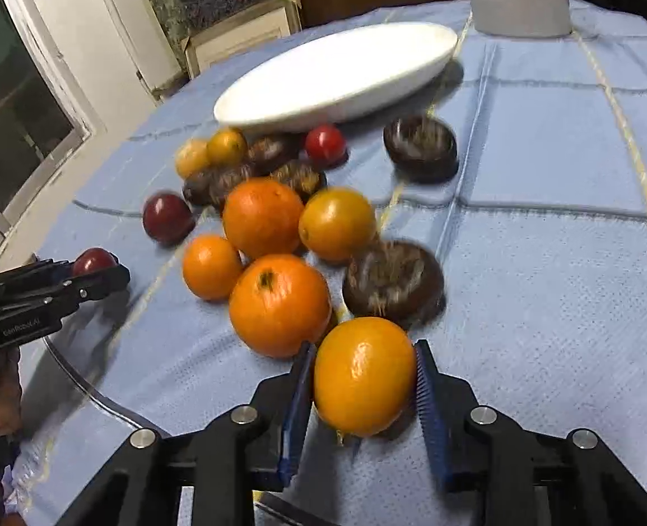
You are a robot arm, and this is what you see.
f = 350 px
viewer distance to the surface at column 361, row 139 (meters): 0.25
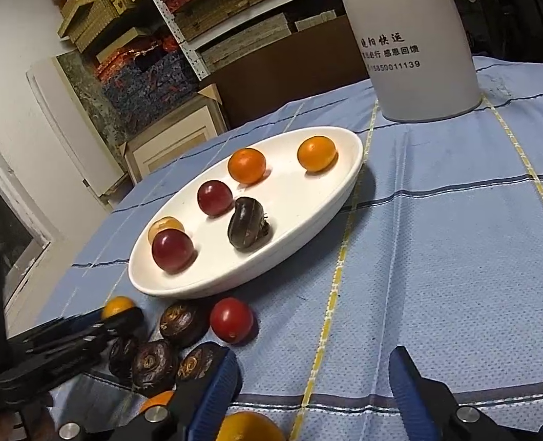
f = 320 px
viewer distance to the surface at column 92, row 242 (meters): 0.60
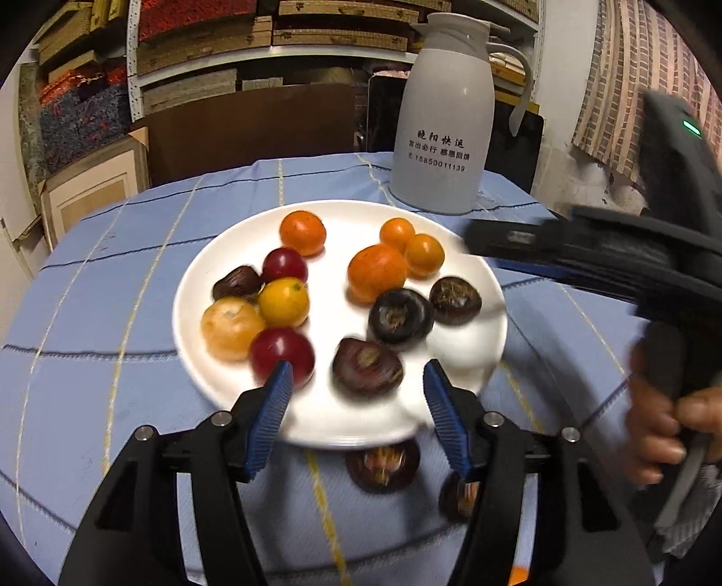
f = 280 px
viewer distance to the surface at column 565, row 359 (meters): 0.20
